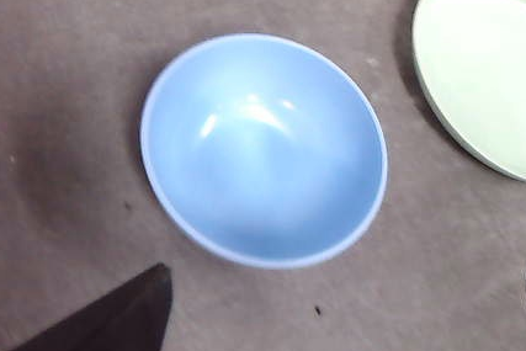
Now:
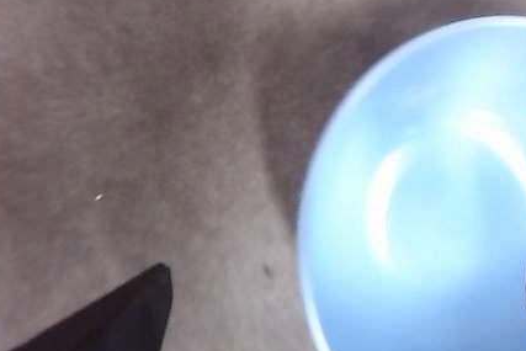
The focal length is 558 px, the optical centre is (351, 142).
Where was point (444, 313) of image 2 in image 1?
[248, 225]
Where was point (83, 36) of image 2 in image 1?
[5, 67]
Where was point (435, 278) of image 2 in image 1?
[242, 205]
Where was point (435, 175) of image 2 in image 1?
[237, 144]
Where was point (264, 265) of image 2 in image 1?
[125, 203]
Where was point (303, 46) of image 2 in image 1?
[150, 76]
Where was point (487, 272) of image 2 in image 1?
[275, 201]
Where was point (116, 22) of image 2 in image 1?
[27, 60]
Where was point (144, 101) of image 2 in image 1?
[44, 104]
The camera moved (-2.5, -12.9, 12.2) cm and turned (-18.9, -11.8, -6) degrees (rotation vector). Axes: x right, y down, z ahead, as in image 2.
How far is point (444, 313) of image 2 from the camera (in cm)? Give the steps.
Same point in image 1: (248, 225)
Lens distortion: small
With the camera's turn undone = (248, 225) rotated by (18.9, 11.8, 6) degrees = (366, 34)
Disparity in y = 34 - 313 = -279 px
Pixels from centre = 34 - 142 = -108 px
Depth = (focal length * move down - pixels from centre * move ahead) / disparity = (558 * (-12.9) - (-108) * 12.2) / (-279) = (-7198.2 - (-1317.6)) / (-279) = -5880.6 / (-279) = 21.1 cm
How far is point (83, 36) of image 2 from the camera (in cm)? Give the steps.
Same point in image 1: (5, 67)
Lens distortion: small
With the camera's turn undone = (5, 67) rotated by (18.9, 11.8, 6) degrees = (139, -150)
Disparity in y = -150 - 36 = -186 px
Pixels from centre = -150 - 142 = -292 px
Depth = (focal length * move down - pixels from centre * move ahead) / disparity = (558 * (-12.9) - (-292) * 12.2) / (-186) = (-7198.2 - (-3562.4)) / (-186) = -3635.8 / (-186) = 19.5 cm
